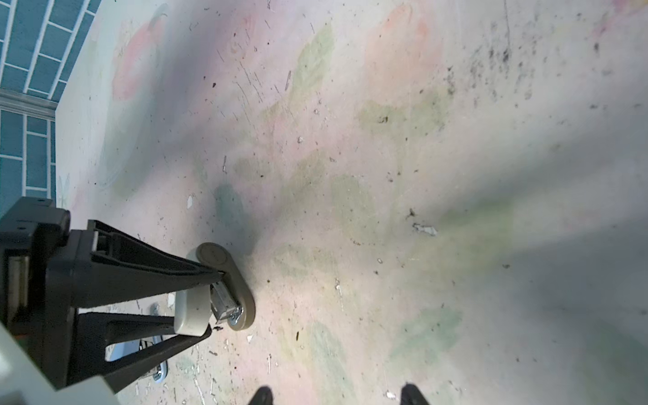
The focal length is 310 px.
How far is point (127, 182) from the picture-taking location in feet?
1.325

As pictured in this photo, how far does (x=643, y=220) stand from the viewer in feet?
0.313

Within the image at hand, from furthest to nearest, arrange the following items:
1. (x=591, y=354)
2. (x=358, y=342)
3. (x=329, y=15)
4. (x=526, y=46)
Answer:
(x=329, y=15)
(x=358, y=342)
(x=526, y=46)
(x=591, y=354)

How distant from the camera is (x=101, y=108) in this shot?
1.641 feet

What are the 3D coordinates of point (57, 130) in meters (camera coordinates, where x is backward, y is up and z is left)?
(-0.709, 0.146, 0.590)

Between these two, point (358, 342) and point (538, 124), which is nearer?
point (538, 124)

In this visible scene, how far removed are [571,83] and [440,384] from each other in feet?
0.405

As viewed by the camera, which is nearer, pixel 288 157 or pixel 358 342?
pixel 358 342

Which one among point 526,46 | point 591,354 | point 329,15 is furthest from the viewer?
point 329,15

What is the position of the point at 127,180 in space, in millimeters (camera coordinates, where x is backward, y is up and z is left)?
(-401, 24, 250)

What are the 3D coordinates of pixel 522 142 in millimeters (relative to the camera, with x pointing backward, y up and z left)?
(-120, 22, -78)

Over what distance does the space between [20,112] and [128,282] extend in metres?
0.863

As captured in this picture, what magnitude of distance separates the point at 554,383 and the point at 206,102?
298mm

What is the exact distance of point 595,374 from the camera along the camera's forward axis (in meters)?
0.098

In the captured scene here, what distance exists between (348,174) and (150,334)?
15.6 centimetres

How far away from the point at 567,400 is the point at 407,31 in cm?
16.1

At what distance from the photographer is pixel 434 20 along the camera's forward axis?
0.149 meters

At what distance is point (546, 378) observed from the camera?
0.349 ft

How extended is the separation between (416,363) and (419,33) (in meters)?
0.148

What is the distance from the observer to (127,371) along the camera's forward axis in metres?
0.154

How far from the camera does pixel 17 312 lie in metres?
0.127

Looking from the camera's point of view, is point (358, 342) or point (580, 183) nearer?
point (580, 183)

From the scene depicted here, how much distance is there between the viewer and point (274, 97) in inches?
8.77
